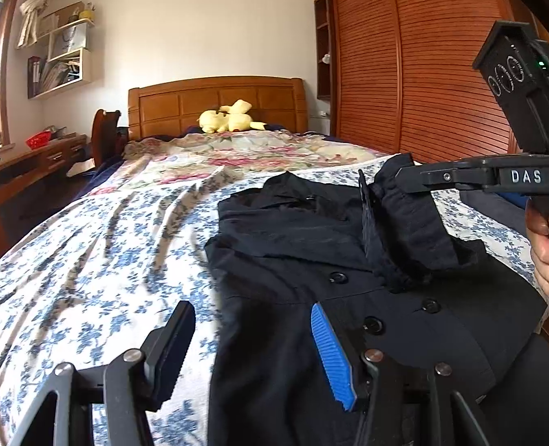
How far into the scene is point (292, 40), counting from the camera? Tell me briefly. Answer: 180.0 centimeters, roughly.
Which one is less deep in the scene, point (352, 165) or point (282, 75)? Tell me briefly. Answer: Point (352, 165), I think.
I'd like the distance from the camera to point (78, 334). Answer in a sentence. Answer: I'd estimate 20.1 centimeters.
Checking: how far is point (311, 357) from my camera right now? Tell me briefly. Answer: Approximately 19.6 centimeters.
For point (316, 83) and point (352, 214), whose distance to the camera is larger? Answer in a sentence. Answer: It's point (316, 83).
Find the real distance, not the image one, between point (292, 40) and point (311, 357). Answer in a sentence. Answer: It comes to 238.7 centimeters.
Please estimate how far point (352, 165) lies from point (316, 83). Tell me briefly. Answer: Best guess: 154.9 centimeters.
